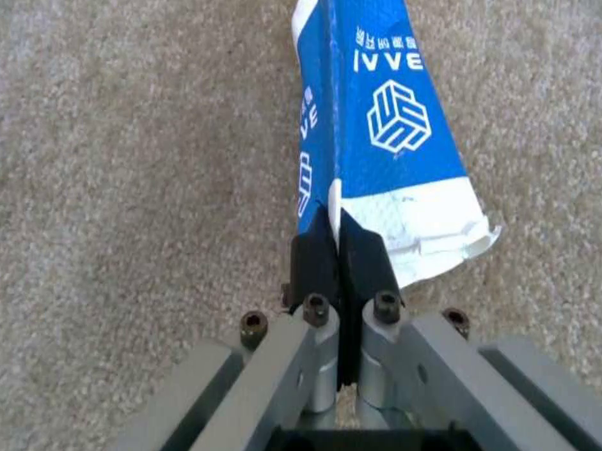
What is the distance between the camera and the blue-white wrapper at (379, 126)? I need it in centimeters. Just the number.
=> 15.5
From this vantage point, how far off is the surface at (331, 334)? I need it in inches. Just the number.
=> 3.5
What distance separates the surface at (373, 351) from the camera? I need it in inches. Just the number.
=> 3.6
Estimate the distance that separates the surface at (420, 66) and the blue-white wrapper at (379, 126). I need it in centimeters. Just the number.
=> 3.6
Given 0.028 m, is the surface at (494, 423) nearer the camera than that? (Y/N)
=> N.
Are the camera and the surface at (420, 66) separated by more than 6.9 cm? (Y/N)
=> Y.
